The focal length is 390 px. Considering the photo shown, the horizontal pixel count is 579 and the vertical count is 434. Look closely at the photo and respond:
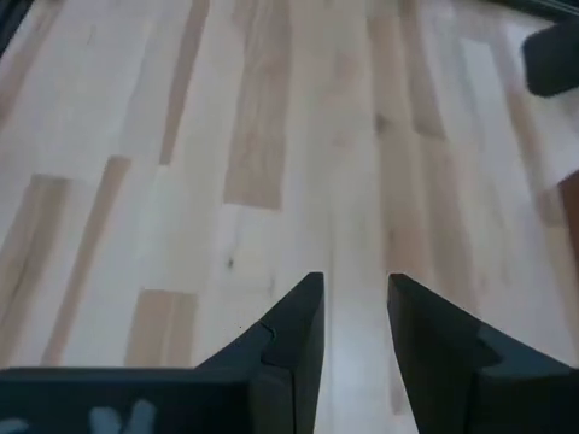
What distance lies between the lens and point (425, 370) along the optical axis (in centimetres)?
7.6

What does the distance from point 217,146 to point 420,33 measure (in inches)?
12.48

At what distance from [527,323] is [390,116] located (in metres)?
0.23

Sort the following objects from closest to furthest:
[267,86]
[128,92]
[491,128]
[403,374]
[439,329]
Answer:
1. [439,329]
2. [403,374]
3. [128,92]
4. [267,86]
5. [491,128]

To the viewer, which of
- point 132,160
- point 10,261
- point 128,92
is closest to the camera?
point 10,261

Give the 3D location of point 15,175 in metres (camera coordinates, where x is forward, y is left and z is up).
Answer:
(0.283, 0.188, 0.029)

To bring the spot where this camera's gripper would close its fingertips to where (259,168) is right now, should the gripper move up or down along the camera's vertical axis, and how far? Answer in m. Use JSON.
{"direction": "up", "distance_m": 0.060}

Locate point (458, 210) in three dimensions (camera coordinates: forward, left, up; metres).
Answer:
(0.359, -0.161, 0.006)

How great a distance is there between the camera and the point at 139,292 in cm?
26.3

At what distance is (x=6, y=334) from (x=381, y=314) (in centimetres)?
24.1

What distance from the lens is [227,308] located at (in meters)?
0.27

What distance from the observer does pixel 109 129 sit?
317mm

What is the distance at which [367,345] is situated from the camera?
0.919ft

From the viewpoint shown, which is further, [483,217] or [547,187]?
[547,187]

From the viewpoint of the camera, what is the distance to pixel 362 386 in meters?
0.27

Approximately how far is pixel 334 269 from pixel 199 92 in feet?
0.65

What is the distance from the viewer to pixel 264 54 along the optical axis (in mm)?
396

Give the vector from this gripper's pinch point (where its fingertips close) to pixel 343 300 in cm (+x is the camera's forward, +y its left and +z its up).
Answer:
(18.4, -2.2, -4.4)

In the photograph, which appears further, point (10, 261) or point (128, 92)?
point (128, 92)

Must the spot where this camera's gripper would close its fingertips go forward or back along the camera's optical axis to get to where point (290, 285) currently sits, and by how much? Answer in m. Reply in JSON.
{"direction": "forward", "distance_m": 0.181}

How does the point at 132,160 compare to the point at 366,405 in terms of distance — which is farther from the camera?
the point at 132,160

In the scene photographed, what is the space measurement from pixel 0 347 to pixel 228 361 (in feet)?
0.78

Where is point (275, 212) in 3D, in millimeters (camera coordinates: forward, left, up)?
(314, 10, 3)

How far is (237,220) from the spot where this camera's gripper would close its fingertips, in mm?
205

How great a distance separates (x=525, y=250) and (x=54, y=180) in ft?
1.31

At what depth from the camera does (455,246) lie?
0.34 metres

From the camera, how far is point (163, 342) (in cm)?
25.3
